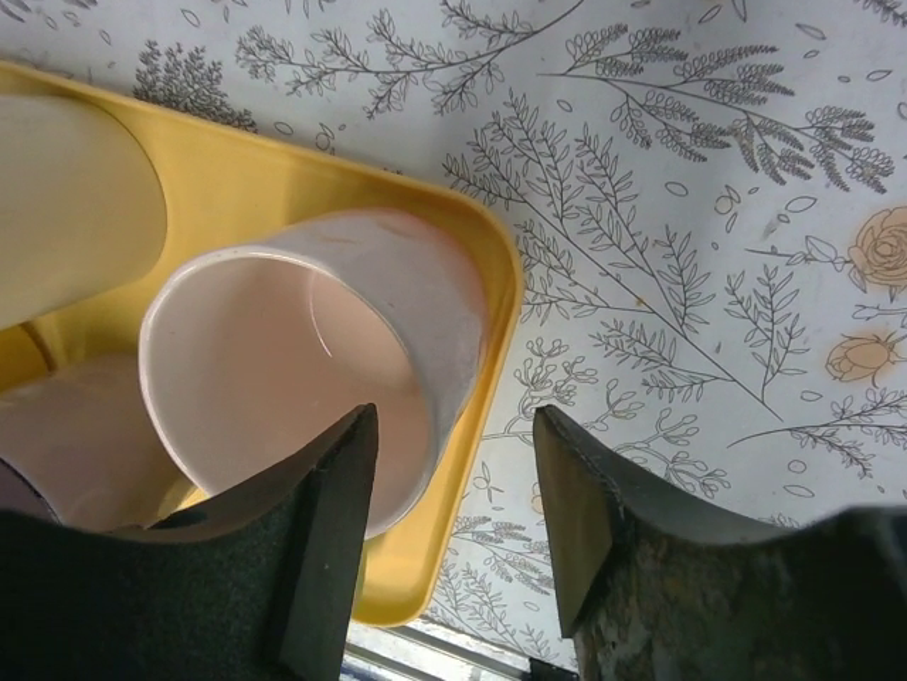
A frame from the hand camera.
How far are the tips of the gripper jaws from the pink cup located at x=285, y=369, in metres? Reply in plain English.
0.082 m away.
